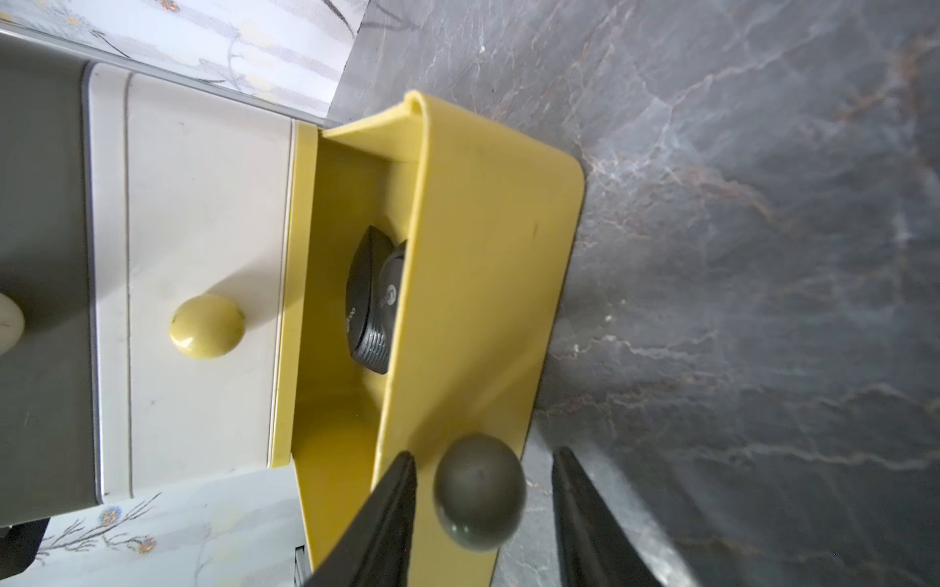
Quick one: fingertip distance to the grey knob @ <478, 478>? Estimated at 0.8 centimetres.
